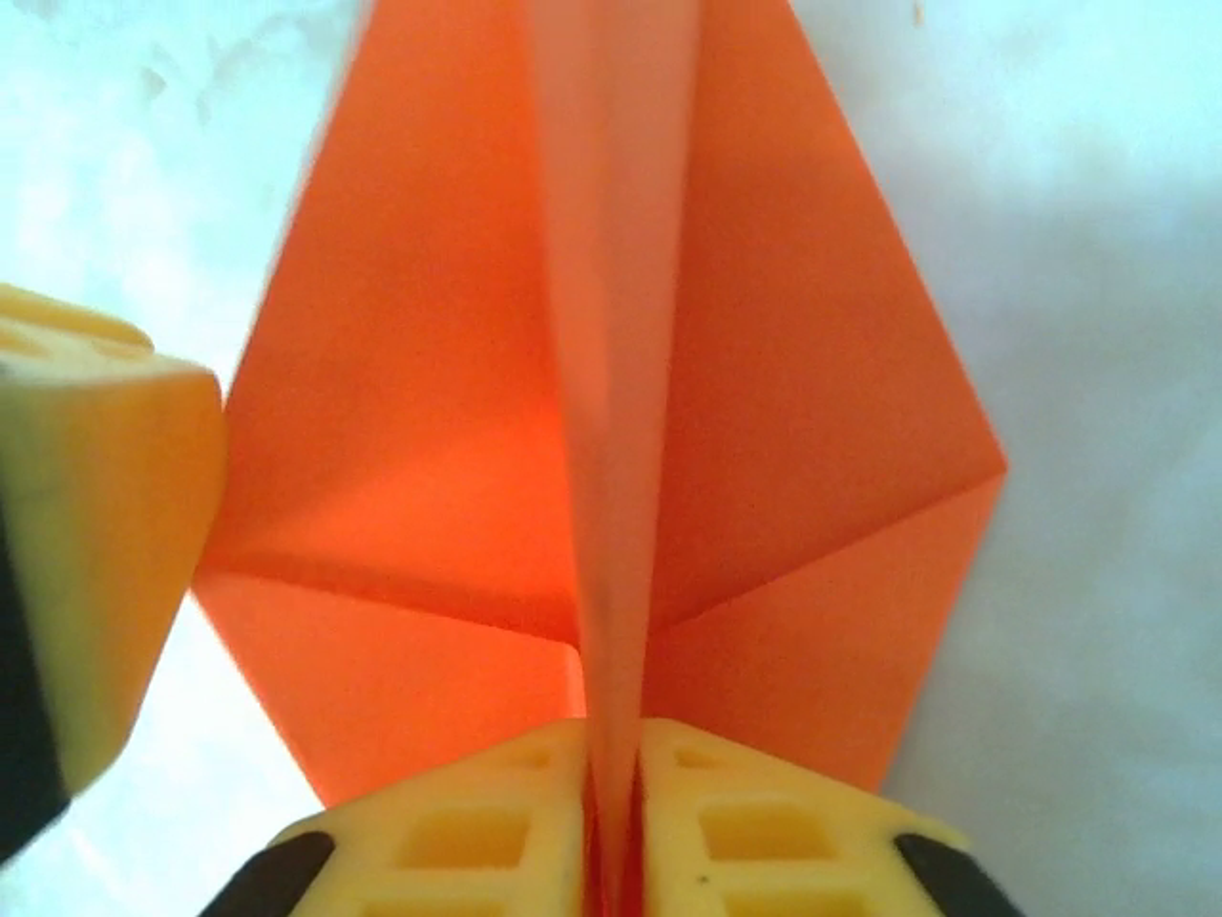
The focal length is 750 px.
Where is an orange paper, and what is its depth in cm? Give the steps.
Position in the image: (766, 434)
Opposite edges: (266, 299), (972, 548)
Apparent size = √((972 - 266)² + (548 - 299)²) = 749 px
Real size ≈ 9.0 cm
Distance = focal length · real size / apparent size = 750 · 9.0 / 749 = 9.0 cm
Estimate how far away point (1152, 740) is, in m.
0.086
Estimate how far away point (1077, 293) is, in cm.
8.6
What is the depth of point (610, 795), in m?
0.079
